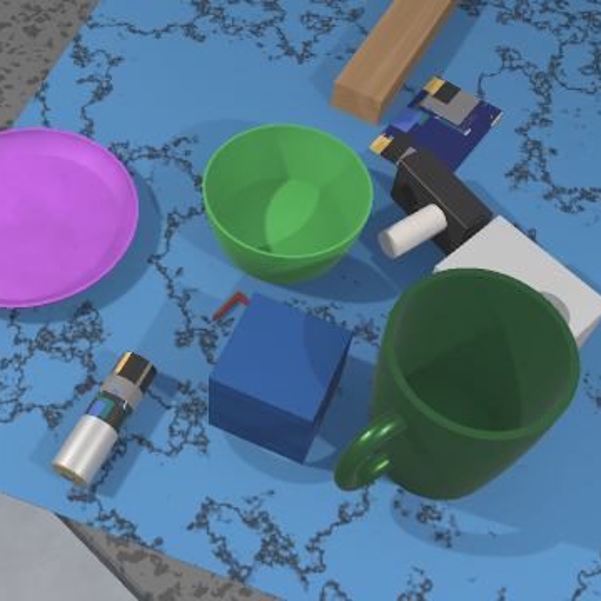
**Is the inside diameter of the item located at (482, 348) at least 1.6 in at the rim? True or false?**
True.

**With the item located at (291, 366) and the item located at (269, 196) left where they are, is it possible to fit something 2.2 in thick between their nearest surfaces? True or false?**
False.

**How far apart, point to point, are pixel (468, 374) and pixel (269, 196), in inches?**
About 6.5 in.

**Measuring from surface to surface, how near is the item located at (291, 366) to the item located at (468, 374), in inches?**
About 0.6 in.

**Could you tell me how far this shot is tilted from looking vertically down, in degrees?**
About 32°.

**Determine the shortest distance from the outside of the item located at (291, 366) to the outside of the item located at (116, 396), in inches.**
About 1.4 in.

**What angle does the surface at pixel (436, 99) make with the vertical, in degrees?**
About 90°.

